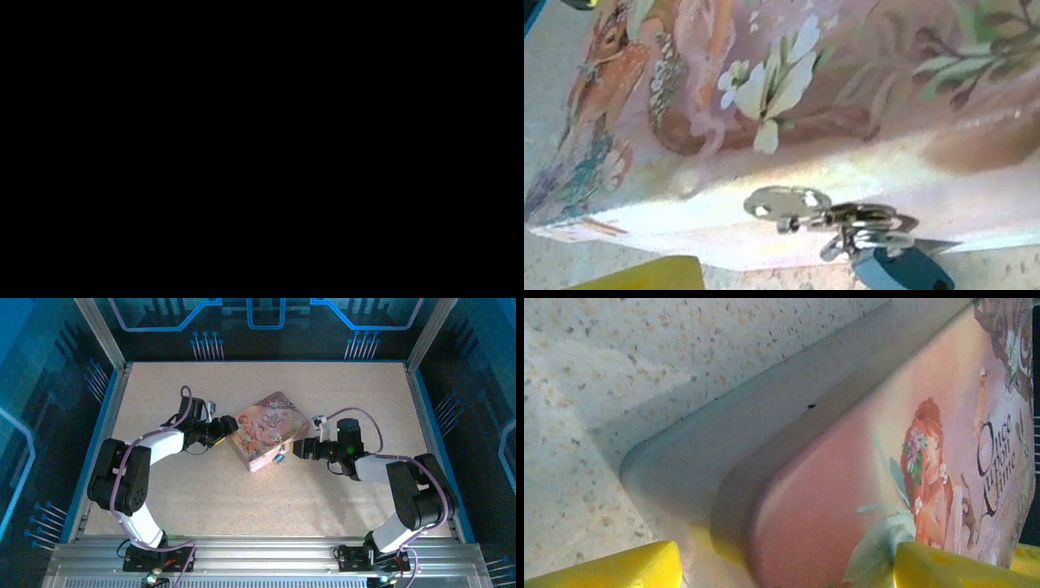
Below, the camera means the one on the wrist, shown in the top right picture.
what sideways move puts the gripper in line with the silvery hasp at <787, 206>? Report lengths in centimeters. Left 1.9 cm
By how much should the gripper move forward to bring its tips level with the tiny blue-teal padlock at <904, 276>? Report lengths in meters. ~0.050 m
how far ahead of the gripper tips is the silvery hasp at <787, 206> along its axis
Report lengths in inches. ~1.4 in
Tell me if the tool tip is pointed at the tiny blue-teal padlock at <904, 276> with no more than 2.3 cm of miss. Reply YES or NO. NO
